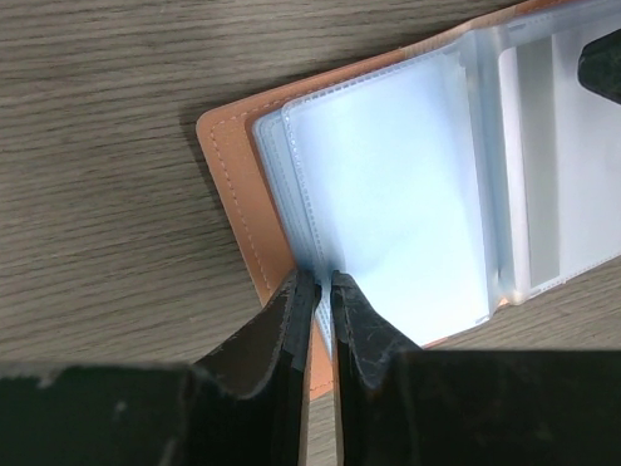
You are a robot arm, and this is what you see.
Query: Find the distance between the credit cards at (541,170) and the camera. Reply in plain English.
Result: 15.6 centimeters or so.
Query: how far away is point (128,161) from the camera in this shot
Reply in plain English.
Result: Approximately 12.6 centimeters.
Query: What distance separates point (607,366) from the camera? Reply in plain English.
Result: 3.3 centimeters or so.
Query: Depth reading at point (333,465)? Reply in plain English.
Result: Depth: 19.2 centimeters.
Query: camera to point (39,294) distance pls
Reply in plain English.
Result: Looks like 13.2 centimeters.
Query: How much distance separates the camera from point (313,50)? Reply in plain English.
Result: 13.1 centimeters or so.
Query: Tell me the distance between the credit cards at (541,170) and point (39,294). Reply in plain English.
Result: 15.3 centimeters or so.
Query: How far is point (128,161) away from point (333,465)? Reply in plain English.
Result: About 13.8 centimeters, straight-line.
